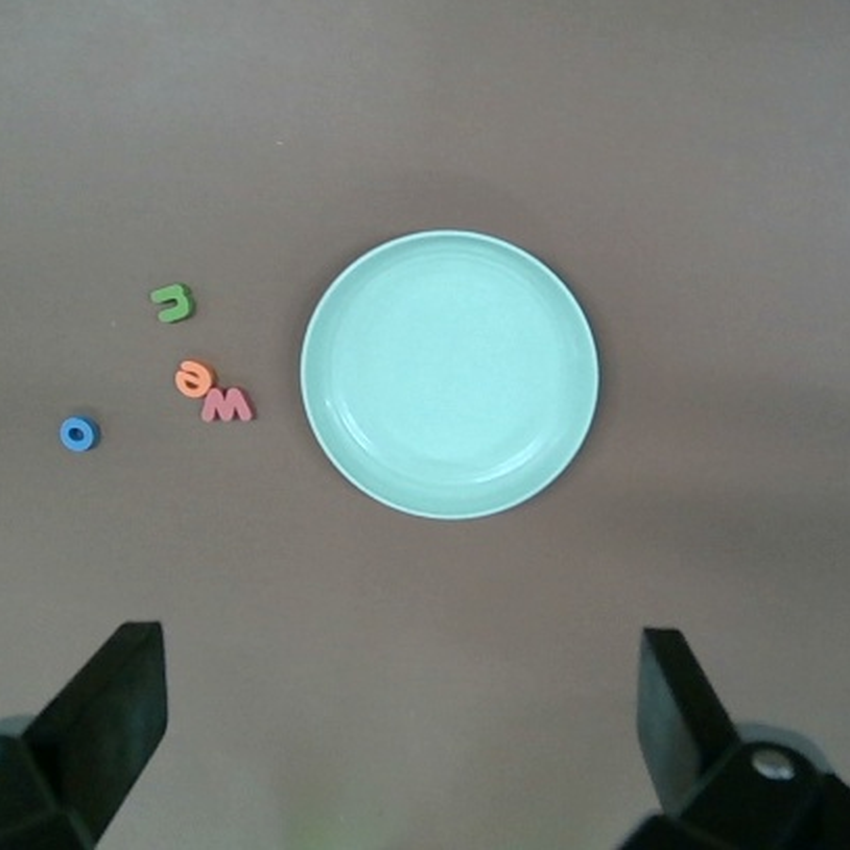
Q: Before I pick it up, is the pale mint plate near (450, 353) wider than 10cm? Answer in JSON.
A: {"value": true}
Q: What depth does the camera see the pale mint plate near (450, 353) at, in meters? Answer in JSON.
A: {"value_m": 0.559}
